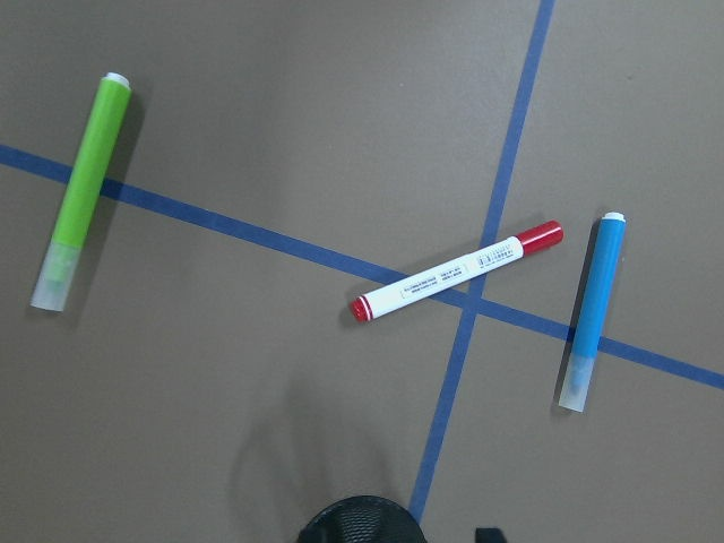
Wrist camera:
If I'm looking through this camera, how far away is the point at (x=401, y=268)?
32.7cm.
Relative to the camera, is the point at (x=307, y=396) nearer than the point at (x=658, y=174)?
Yes.
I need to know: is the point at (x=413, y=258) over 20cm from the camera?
Yes.
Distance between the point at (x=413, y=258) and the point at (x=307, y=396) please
10.6cm.
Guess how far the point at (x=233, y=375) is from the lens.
30.2cm.
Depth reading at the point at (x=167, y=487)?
29.1cm.
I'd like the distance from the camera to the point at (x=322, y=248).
31.7cm.
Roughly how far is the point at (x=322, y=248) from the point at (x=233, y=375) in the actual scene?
9.0cm.
